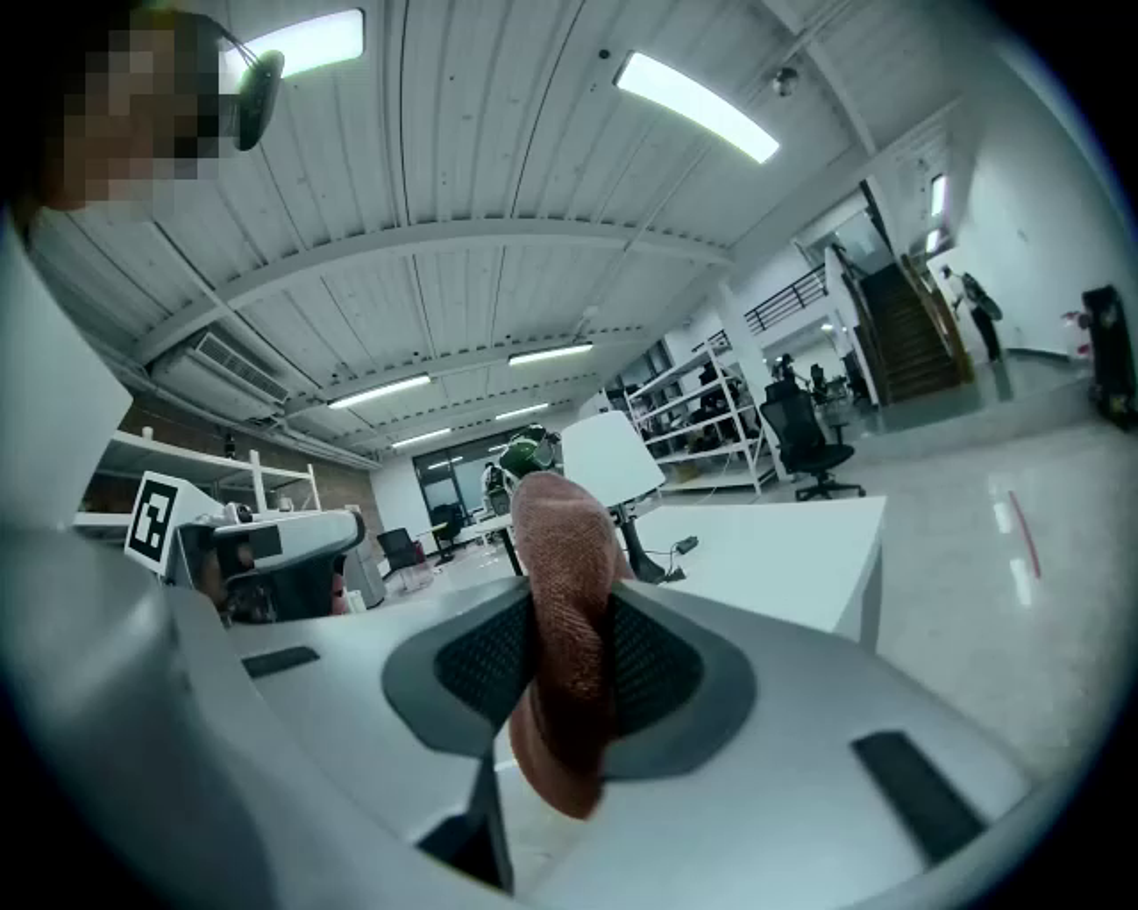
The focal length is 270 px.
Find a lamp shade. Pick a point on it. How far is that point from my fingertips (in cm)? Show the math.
Where the fingertips would meet: pixel (555, 575), depth ≈ 10.7 cm
Lamp shade: pixel (607, 455), depth ≈ 51.3 cm
Forward = object depth - fingertip depth = 51.3 - 10.7 = 40.6 cm
Right of the fingertips ≈ 7.6 cm
Down from the fingertips ≈ -4.0 cm
Straight-line distance = sqrt(forward^2 + right^2 + down^2) = sqrt(40.6^2 + 7.6^2 + (-4.0)^2) = 41.5 cm
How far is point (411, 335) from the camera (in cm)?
256.5
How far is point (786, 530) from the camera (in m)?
0.51
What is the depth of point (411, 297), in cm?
205.1
